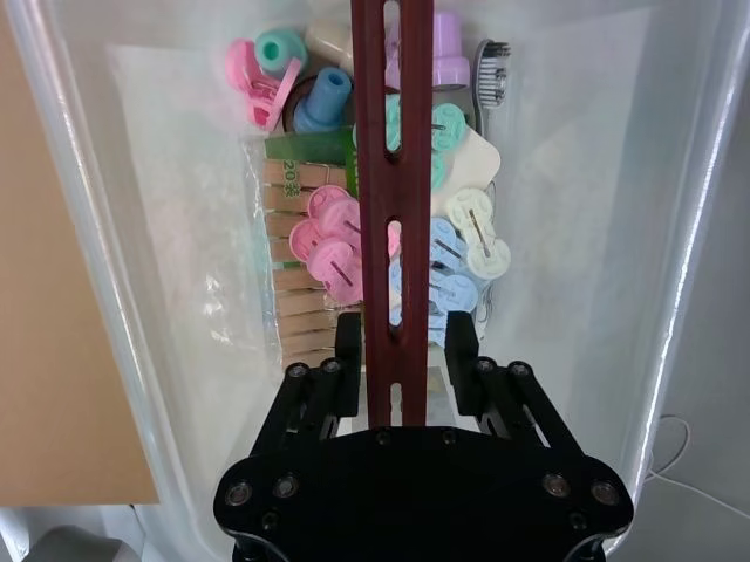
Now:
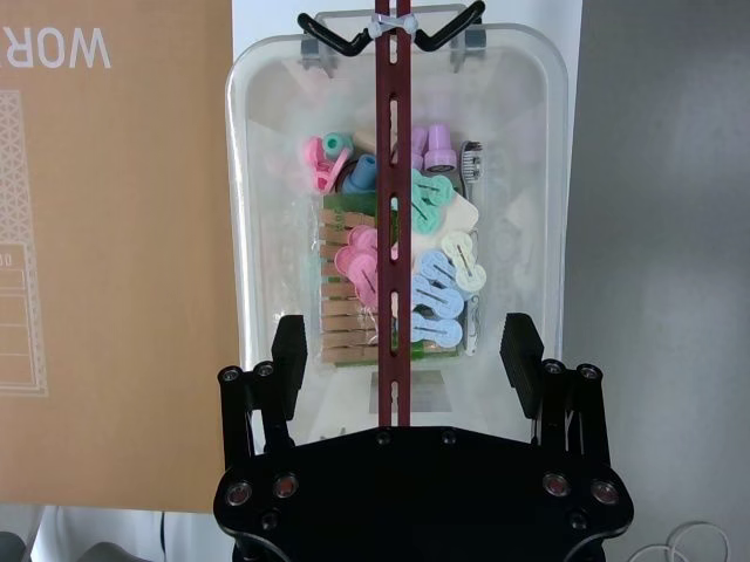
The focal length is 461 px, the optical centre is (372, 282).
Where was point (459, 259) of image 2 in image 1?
[473, 231]
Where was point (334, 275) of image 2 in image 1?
[291, 260]
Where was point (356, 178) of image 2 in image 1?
[315, 107]
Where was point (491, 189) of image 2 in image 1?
[519, 119]
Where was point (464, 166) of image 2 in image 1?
[481, 83]
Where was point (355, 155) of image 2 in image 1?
[311, 68]
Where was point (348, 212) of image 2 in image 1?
[306, 164]
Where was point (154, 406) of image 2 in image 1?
[77, 402]
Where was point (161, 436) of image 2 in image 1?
[93, 432]
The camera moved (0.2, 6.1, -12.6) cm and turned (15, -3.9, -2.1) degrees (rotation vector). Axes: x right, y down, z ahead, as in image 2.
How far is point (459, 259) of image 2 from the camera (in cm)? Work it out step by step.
In image 1: (473, 231)
Lens distortion: small
With the camera's turn undone = (473, 231) rotated by (-15, 3.9, 2.1) degrees = (507, 357)
Parallax in y = 357 - 259 = 98 px
Pixels from centre = 357 - 282 = 75 px
Depth = (focal length * move down - pixels from centre * move ahead) / parallax = (461 * 6.1 - 75 * (-12.6)) / 98 = (2812.1 - (-945)) / 98 = 3757.1 / 98 = 38.3 cm
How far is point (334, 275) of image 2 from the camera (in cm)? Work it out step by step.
In image 1: (291, 260)
Lens distortion: small
With the camera's turn undone = (291, 260) rotated by (-15, 3.9, 2.1) degrees = (320, 379)
Parallax in y = 379 - 275 = 104 px
Pixels from centre = 379 - 282 = 97 px
Depth = (focal length * move down - pixels from centre * move ahead) / parallax = (461 * 6.1 - 97 * (-12.6)) / 104 = (2812.1 - (-1222.2)) / 104 = 4034.3 / 104 = 38.8 cm
